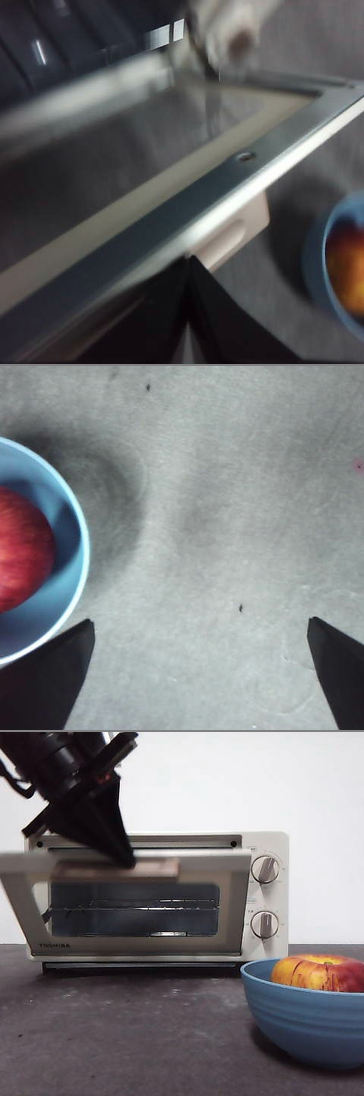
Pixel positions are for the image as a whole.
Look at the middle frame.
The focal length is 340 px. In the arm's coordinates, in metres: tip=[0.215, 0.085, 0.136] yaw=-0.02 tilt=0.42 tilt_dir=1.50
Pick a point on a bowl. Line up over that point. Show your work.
Bowl: pixel (66, 586)
Where the gripper would land: (197, 597)
Error right in the picture ≈ -0.081 m
Error up in the picture ≈ 0.008 m
Picture right, in the arm's axes = (cos(yaw), sin(yaw)) = (cos(-0.02), sin(-0.02)) = (1.000, -0.020)
Picture up, in the arm's axes = (-sin(yaw), cos(yaw)) = (0.020, 1.000)
Move = error right · picture right + error up · picture up = -0.081 · (1.000, -0.020) + 0.008 · (0.020, 1.000) = (-0.081, 0.010) m
New position = tip + move = (0.215, 0.085) + (-0.081, 0.010) = (0.134, 0.095) m
Length of the move = √((-0.081)² + 0.010²) = 0.082 m
Lined up already (within 0.02 m)? 0.082 ≥ 0.02, so no
